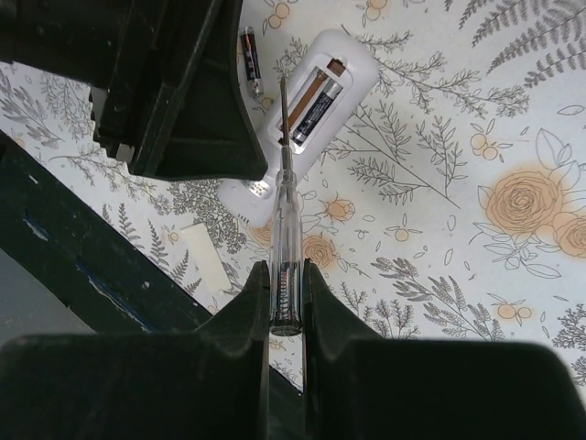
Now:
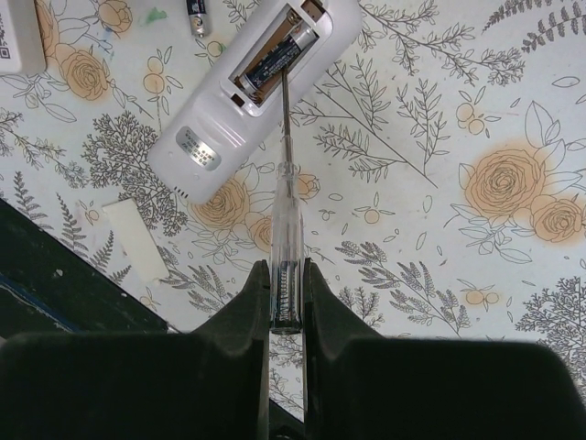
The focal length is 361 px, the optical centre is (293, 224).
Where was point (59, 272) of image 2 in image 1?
[147, 284]
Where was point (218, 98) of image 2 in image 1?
[268, 142]
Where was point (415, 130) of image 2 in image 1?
[434, 159]
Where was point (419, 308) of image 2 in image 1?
[453, 321]
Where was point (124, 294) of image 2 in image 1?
[195, 304]
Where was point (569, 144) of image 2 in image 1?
[583, 164]
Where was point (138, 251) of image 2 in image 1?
[207, 266]
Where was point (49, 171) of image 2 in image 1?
[144, 202]
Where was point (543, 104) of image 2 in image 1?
[551, 130]
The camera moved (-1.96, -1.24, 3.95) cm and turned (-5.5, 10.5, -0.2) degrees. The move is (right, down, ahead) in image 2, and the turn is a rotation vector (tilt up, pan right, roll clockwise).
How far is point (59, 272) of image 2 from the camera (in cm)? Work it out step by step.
Same point in image 1: (147, 284)
Lens distortion: small
Without the rotation = (147, 284) rotated by (5.5, -10.5, 0.2) degrees = (65, 252)
Shift in y = 252 − 272 = -20 px
Pixels from centre = 252 − 224 = 28 px
Depth = (focal length × move down − pixels from centre × move ahead) ÷ shift = (361 × (-1.24) − 28 × 3.95) ÷ (-20) = (-447.64 − 110.6) ÷ (-20) = -558.24 ÷ (-20) = 27.9 cm
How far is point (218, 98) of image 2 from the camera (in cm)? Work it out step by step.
Same point in image 1: (268, 142)
Lens distortion: small
Without the rotation = (268, 142) rotated by (5.5, -10.5, 0.2) degrees = (199, 101)
Shift in x = 199 − 218 = -19 px
Pixels from centre = 199 − 293 = -94 px
Depth = (focal length × move right − pixels from centre × move ahead) ÷ shift = (361 × (-1.96) − (-94) × 3.95) ÷ (-19) = (-707.56 − (-371.3)) ÷ (-19) = -336.26 ÷ (-19) = 17.7 cm
